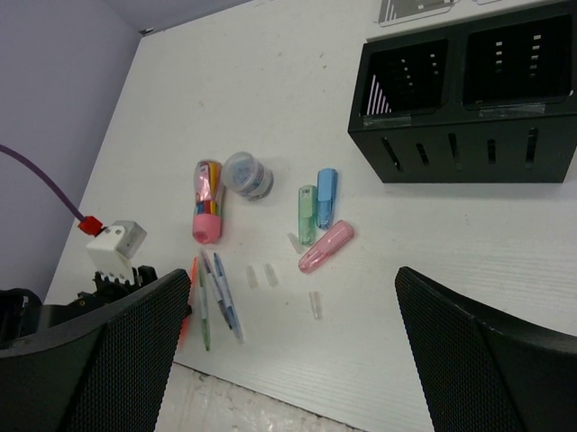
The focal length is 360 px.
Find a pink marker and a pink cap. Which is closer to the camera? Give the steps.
Pink marker: pixel (325, 247), depth: about 45.0 cm
Pink cap: pixel (207, 228), depth: about 53.0 cm
Comparison: 45.0 < 53.0
Closer to the camera: pink marker
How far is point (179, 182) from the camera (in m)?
0.65
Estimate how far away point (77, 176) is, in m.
0.84
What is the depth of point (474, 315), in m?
0.09
